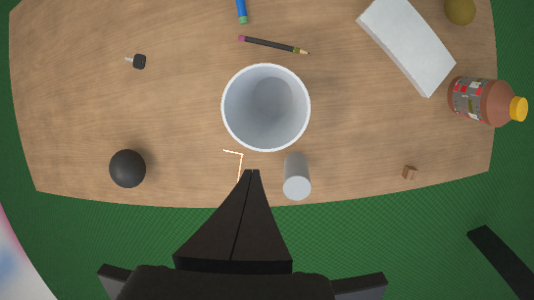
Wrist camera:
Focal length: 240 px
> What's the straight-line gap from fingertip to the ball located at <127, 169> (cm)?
27 centimeters, roughly.
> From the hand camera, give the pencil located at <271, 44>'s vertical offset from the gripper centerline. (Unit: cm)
Shift 11 centimeters up to line up.
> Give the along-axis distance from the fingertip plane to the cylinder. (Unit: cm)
Looks like 11 centimeters.
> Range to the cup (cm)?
Close to 34 centimeters.
